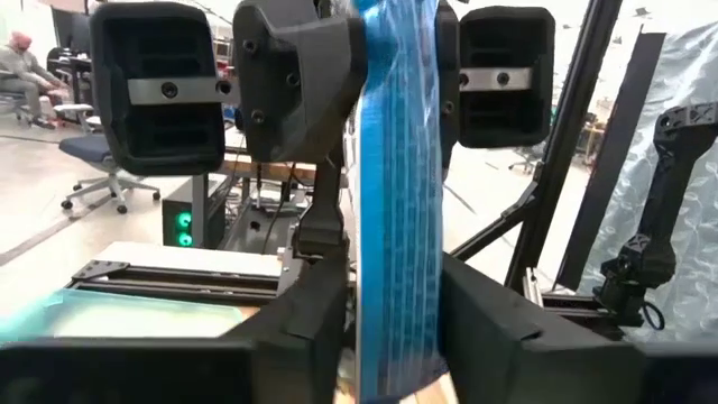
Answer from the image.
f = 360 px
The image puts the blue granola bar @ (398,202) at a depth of 3.2 inches.
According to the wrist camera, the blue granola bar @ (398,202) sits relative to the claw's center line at 1.1 inches up.
